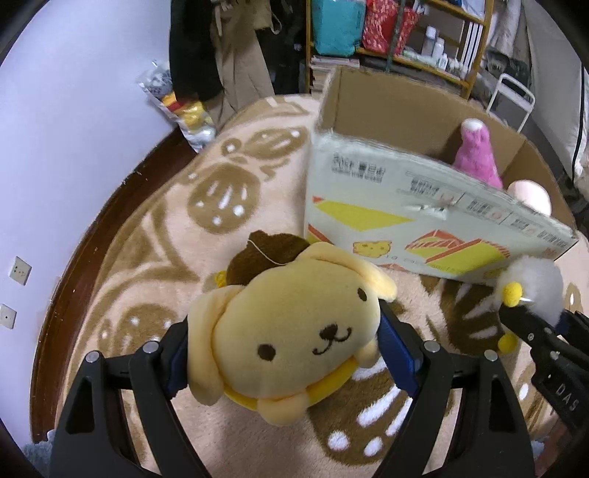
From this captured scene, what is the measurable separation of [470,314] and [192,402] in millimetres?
257

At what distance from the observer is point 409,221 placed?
0.121 meters

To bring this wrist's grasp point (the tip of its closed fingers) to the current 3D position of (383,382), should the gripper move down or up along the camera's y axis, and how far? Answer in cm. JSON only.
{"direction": "down", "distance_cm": 7.4}

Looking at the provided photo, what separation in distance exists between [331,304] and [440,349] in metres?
0.049

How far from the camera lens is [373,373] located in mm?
141

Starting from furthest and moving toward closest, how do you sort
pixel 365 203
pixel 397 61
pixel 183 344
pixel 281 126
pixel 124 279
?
pixel 397 61
pixel 281 126
pixel 124 279
pixel 365 203
pixel 183 344

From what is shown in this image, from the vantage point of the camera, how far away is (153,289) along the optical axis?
0.189 m

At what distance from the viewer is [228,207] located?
234 millimetres

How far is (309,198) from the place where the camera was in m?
0.128

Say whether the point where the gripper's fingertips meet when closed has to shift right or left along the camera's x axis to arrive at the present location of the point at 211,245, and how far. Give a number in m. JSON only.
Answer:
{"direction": "left", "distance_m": 0.078}

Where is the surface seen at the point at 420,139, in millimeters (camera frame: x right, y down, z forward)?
(142, -110, 203)

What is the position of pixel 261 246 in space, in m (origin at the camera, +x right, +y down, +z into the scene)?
(-0.013, 0.003, 0.099)

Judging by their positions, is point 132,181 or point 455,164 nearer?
point 455,164

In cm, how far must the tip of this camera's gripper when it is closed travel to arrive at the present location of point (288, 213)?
10.9

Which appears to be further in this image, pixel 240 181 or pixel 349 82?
pixel 240 181

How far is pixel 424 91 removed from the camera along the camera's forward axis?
6.13 inches

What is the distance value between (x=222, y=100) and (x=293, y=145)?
0.731 m

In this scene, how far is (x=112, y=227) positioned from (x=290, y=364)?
1057mm

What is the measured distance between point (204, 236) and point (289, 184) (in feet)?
0.348

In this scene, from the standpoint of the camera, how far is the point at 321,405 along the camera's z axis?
13.3cm

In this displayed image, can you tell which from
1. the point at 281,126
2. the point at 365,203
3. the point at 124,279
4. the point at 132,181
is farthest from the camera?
the point at 132,181

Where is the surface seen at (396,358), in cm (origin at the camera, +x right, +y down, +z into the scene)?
(4.1, 4.7, 7.3)

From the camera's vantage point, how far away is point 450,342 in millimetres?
147

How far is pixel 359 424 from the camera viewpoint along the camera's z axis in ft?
0.400

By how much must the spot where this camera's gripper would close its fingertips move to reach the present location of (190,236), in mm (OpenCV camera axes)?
(-103, -37, 87)

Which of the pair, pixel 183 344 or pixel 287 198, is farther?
pixel 287 198

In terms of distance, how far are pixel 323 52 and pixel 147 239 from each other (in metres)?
0.878
